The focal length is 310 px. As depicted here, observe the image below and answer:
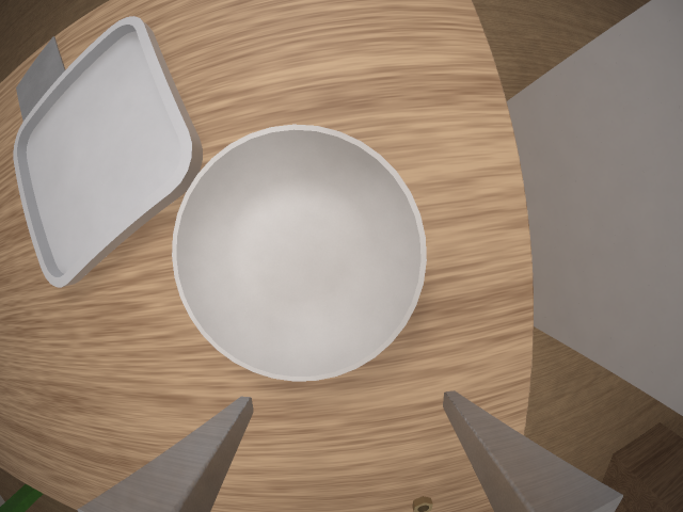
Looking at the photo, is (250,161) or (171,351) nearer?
(250,161)

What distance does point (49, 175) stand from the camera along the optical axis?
7.08 inches

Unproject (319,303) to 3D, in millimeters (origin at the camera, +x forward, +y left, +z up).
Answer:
(187, 13, -29)

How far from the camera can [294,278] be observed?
0.185 m

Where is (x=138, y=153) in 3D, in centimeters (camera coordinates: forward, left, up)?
(17.9, 14.3, 7.2)

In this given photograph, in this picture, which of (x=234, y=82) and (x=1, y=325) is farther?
(x=1, y=325)

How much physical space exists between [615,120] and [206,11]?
1.938 feet

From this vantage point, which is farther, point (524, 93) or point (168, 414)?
point (524, 93)

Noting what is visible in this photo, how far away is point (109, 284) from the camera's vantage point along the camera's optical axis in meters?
0.192

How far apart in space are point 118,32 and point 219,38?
0.098 m

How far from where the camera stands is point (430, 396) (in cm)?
19.7

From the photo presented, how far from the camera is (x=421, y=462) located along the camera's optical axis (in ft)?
0.669

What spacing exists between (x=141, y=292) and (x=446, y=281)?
0.210 meters

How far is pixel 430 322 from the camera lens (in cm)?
19.2

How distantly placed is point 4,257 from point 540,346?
1.305m

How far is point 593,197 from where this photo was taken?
452 millimetres

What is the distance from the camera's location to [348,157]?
0.522 feet
